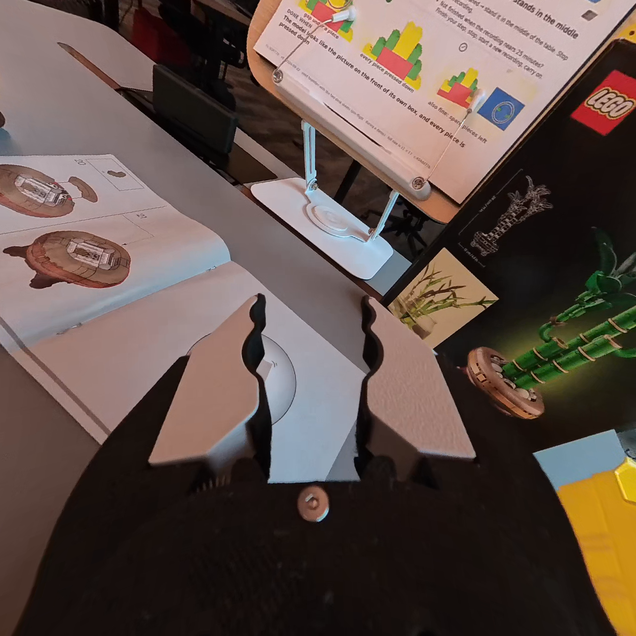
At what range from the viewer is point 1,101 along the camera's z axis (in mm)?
281

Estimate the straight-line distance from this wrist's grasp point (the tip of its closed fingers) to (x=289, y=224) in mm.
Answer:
259

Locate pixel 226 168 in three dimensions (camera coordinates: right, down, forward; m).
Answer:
(-0.139, -0.226, 0.404)

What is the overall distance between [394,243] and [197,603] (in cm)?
252.8

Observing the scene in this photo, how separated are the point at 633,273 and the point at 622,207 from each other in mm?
41

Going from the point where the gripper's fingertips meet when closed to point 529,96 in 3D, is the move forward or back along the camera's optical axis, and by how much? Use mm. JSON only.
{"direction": "forward", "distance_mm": 84}

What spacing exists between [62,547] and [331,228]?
414 millimetres

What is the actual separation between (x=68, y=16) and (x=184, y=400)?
839 millimetres

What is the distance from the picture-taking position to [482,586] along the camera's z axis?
0.041m

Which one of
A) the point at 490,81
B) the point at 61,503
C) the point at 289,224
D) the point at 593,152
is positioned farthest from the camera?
the point at 289,224

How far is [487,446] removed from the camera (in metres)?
0.064

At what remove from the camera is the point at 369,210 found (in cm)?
244.1

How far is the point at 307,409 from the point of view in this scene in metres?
0.216

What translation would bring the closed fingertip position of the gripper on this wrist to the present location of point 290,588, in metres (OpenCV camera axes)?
(-0.003, 0.054, -0.113)

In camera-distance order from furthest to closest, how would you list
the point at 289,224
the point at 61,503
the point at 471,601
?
the point at 289,224, the point at 61,503, the point at 471,601

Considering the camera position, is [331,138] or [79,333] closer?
[79,333]

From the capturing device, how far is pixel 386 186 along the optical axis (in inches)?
135.91

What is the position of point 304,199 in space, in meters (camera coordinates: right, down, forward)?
(-0.022, -0.200, 0.449)

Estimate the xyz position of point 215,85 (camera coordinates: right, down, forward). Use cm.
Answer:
(-71.7, -162.7, 186.6)

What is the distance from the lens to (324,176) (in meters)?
2.666

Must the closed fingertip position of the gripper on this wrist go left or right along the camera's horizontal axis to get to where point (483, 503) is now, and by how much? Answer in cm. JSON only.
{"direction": "right", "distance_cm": 3.5}

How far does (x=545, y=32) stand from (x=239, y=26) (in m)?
2.444

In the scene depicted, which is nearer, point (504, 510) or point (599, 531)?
point (504, 510)

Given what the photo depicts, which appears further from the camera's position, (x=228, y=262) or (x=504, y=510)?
(x=228, y=262)

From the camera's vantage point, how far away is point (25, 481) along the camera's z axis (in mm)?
128

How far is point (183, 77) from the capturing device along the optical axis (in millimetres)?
2589

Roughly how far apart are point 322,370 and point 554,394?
0.605 ft
